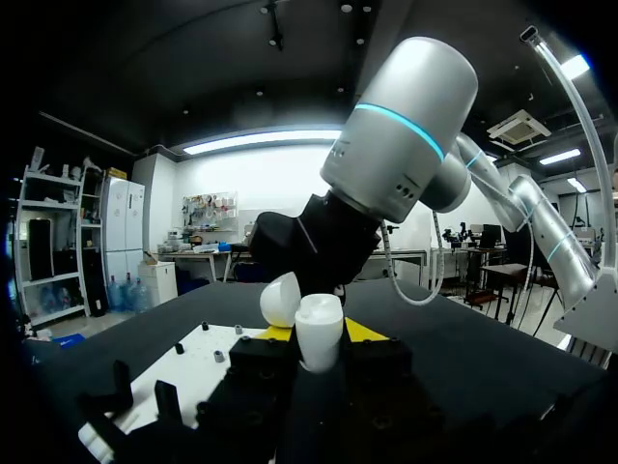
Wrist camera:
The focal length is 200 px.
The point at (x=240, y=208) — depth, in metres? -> 3.090
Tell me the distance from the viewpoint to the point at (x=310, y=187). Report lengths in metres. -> 3.120
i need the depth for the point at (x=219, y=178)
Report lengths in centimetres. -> 310.8
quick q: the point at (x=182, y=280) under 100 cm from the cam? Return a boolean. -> false
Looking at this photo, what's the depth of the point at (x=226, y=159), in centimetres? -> 312.7
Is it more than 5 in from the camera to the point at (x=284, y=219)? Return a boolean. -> true
